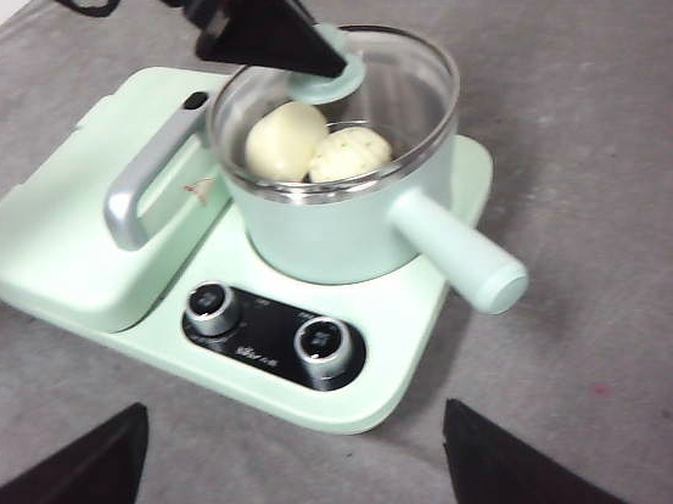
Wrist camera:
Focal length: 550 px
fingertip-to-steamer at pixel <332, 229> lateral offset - right 2.3 centimeters
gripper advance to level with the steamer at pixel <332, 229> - 20.9 centimeters
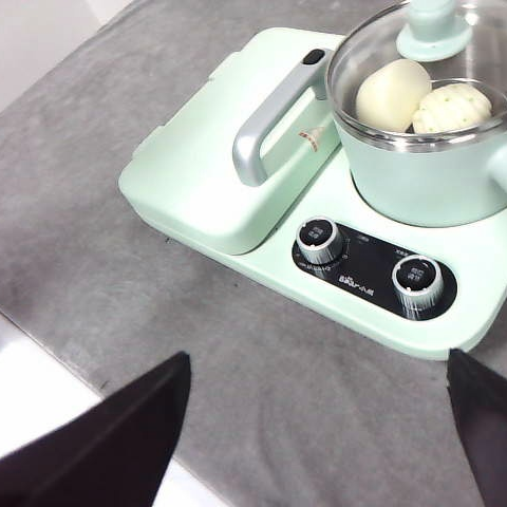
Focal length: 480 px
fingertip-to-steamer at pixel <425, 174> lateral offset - right 7.0 centimeters
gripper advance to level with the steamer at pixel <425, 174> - 20.5 centimeters
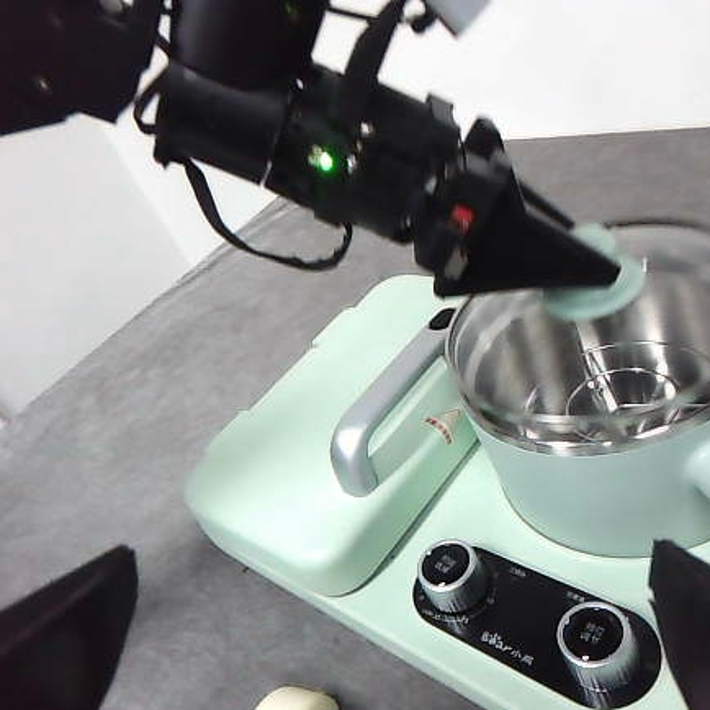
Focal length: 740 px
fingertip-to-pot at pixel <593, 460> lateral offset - right 8.7 centimeters
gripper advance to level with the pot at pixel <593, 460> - 18.6 centimeters
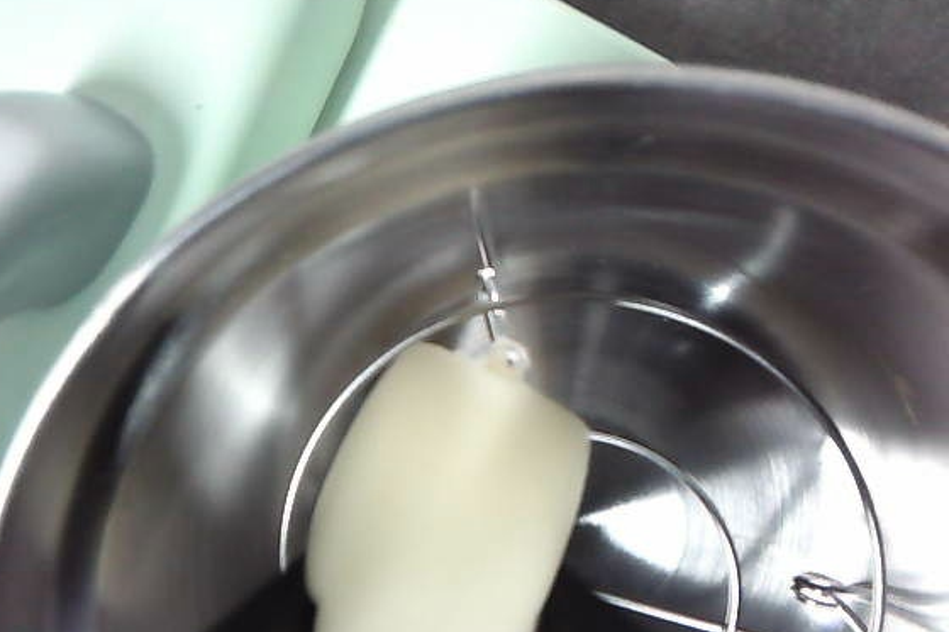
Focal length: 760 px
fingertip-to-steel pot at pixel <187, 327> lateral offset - left 3.1 centimeters
